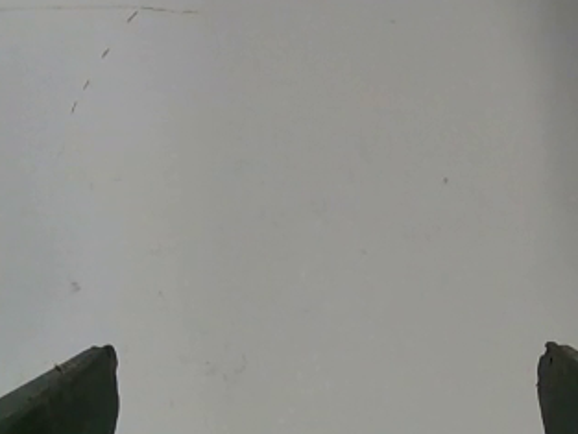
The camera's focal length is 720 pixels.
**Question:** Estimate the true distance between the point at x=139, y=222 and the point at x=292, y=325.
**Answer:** Around 82mm.

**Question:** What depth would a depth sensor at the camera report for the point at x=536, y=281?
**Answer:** Around 369mm.

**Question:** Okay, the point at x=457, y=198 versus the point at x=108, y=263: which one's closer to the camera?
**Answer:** The point at x=108, y=263.

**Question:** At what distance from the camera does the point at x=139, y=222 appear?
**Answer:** Around 306mm.

